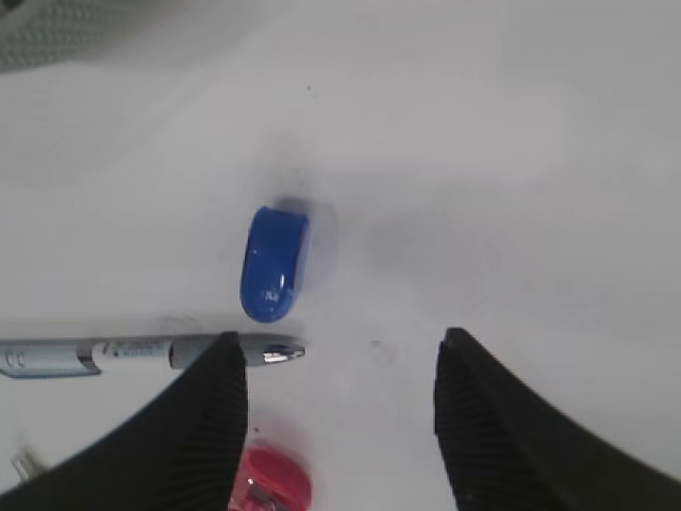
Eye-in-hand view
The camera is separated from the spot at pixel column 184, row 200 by 8 inches.
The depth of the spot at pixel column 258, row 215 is 7 inches.
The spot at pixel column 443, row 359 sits 4 inches from the camera.
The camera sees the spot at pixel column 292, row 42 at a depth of 8 inches.
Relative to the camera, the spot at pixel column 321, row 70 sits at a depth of 8 inches.
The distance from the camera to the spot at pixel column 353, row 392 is 9 inches.
